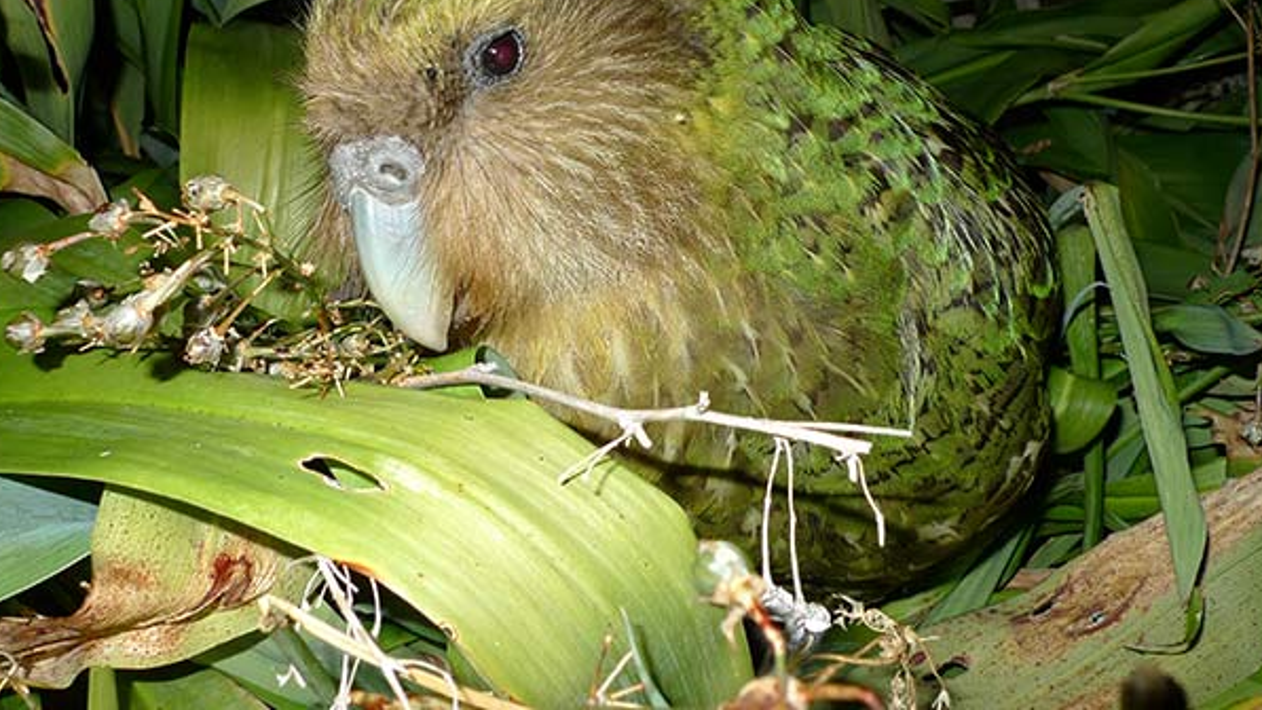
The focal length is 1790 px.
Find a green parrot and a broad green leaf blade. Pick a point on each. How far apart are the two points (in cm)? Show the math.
Green parrot: at (683, 206), depth ≈ 45.1 cm
Broad green leaf blade: at (1151, 387), depth ≈ 49.8 cm
Offset across the image ≈ 14.1 cm
Depth offset = 49.8 - 45.1 = 4.7 cm
Distance = √(offset across the image² + depth offset²) = √(14.1² + 4.7²) = 14.9 cm
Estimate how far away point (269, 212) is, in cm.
52.8
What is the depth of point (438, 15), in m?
0.419
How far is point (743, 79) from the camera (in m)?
0.457
